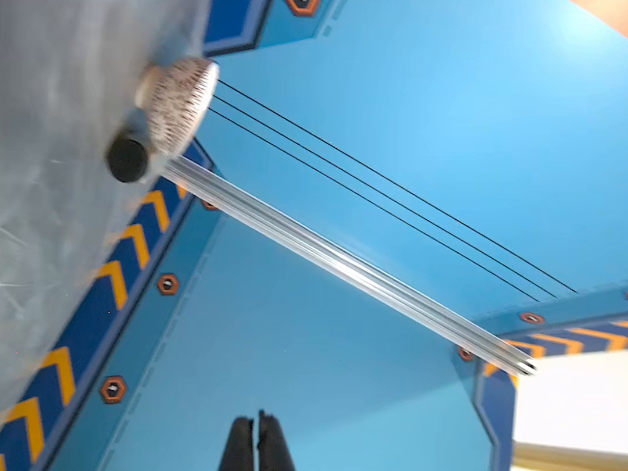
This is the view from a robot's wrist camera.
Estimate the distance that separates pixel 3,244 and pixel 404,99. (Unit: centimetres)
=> About 48.0 cm apart.
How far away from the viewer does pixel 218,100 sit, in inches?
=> It's 25.1 in away.
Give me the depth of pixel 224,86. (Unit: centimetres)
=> Estimated at 61.1 cm.
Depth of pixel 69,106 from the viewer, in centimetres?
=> I'd say 26.9 cm.
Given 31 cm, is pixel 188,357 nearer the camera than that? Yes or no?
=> No
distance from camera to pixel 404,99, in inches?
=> I'd say 21.2 in.
